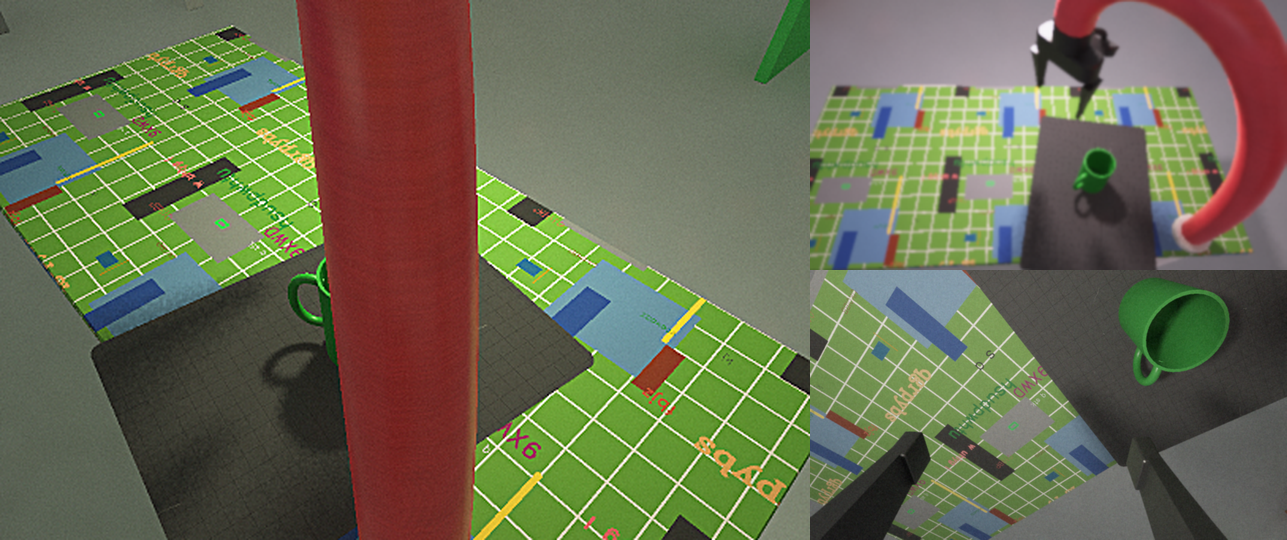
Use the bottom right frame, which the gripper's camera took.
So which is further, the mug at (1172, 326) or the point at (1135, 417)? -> The point at (1135, 417)
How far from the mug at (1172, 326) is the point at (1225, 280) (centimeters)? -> 7.7 cm
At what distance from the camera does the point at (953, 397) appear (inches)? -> 15.7 in
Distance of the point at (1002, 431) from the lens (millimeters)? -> 432 mm
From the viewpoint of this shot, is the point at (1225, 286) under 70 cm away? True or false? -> True
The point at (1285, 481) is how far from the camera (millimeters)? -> 1375 mm
